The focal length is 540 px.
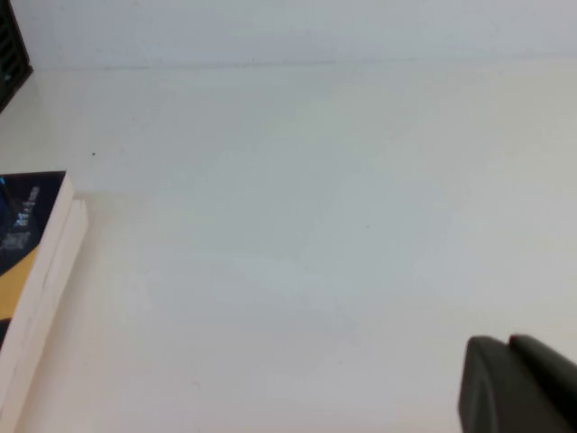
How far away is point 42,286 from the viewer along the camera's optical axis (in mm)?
296

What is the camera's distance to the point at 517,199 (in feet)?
1.256

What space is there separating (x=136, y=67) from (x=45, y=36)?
0.091 m

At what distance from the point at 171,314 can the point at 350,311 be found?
10.2cm

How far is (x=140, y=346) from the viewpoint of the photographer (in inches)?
11.55

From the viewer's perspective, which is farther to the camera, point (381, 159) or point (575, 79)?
point (575, 79)

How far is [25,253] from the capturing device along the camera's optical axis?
0.306 metres

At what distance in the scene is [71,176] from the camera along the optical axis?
1.377 feet

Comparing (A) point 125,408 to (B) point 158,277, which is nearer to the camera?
(A) point 125,408

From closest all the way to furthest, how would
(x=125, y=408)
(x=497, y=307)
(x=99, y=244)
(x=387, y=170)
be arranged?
(x=125, y=408) → (x=497, y=307) → (x=99, y=244) → (x=387, y=170)

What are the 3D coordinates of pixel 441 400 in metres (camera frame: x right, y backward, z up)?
(0.079, -0.268, -0.087)

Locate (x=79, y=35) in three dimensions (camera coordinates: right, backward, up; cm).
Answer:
(-20.0, -54.4, 18.6)

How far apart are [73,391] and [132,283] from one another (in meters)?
0.074

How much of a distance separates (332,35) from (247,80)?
0.097 meters

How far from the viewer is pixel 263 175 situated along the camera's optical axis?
0.409 metres

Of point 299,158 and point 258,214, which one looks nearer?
point 258,214

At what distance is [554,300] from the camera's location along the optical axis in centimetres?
31.5

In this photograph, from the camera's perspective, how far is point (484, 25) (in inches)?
21.02

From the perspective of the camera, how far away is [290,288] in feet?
1.058

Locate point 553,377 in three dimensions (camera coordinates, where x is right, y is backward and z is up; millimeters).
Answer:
(47, -95, -27)

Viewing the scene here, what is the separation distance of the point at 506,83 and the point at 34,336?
0.453 metres

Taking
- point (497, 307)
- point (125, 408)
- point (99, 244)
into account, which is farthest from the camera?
point (99, 244)

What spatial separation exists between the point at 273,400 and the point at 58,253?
0.150 m
